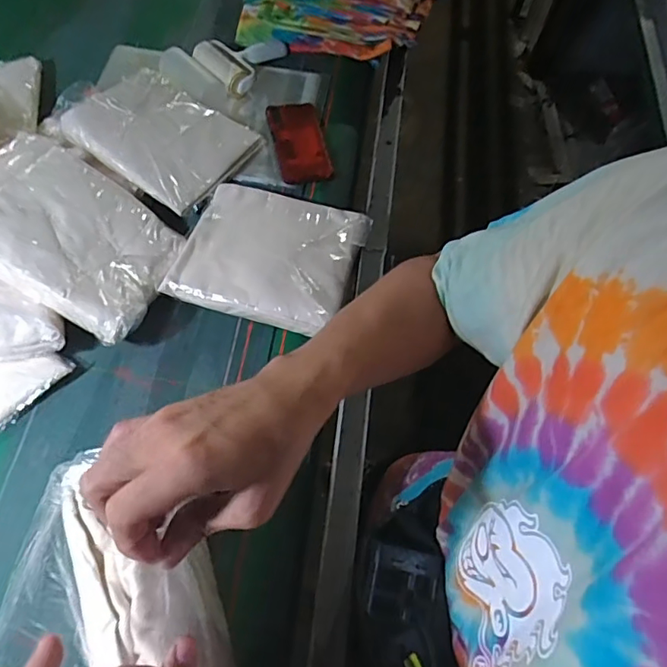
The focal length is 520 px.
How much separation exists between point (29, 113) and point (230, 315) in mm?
441

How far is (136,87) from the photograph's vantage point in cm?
76.4

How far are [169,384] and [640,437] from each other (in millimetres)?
515

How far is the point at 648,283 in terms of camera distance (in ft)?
0.86

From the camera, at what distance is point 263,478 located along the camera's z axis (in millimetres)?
270

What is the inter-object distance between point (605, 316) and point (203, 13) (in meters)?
1.05

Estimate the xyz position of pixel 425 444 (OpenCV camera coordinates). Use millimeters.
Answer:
(175, 212, 982)

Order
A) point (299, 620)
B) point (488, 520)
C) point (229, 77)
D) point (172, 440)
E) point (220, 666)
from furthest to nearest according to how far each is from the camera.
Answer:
point (229, 77), point (299, 620), point (220, 666), point (488, 520), point (172, 440)

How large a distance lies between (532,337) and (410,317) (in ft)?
0.30

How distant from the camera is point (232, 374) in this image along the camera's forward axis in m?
0.65

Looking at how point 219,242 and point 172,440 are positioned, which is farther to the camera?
point 219,242

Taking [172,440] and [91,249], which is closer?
[172,440]

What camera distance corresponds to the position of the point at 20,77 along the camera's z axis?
787 millimetres

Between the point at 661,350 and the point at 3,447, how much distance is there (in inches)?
25.05

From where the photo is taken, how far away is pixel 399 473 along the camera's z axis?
715 mm

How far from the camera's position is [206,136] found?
0.76 meters

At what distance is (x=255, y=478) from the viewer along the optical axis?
10.51 inches

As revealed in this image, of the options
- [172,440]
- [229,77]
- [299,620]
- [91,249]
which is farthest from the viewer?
[229,77]

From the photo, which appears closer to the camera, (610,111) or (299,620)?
(299,620)

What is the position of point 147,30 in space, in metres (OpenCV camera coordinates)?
(-0.366, -0.597, 1.017)

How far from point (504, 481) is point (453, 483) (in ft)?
0.29

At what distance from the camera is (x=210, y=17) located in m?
1.03

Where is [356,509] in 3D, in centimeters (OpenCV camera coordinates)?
(2.6, 20.1, 59.0)
